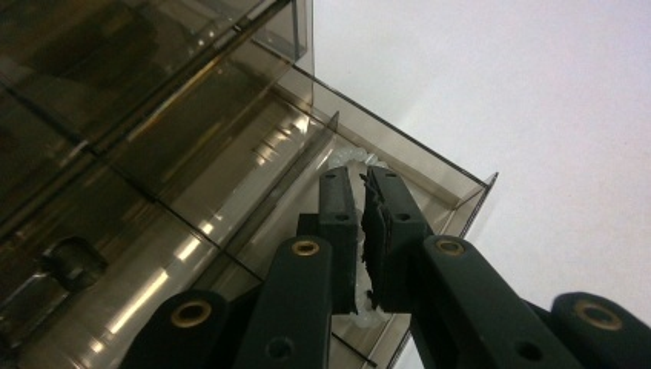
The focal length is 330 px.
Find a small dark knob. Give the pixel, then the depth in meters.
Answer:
(68, 262), 0.080 meters

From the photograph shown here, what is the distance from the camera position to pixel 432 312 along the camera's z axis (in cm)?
6.5

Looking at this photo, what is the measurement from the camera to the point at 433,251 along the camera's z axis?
2.65 inches

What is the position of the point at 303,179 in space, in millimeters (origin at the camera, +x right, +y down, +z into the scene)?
(-10, -3, 150)

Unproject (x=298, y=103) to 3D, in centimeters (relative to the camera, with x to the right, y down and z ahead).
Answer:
(-1.3, -3.9, 16.2)

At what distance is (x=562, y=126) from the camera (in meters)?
0.167

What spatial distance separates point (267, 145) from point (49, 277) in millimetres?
95

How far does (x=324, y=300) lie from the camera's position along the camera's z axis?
0.179 ft

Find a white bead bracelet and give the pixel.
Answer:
[349,162]

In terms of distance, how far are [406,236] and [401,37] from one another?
14.7 centimetres

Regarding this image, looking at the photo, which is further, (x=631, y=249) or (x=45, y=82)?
(x=631, y=249)

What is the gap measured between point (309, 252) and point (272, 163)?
91 mm

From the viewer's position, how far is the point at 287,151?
0.509 ft

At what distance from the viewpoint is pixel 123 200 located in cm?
9.2

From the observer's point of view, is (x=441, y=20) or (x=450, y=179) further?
(x=441, y=20)

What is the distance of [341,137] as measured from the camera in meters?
0.159

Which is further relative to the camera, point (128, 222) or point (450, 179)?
point (450, 179)

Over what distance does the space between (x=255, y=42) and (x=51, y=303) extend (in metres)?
0.088

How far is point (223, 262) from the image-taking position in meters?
0.133
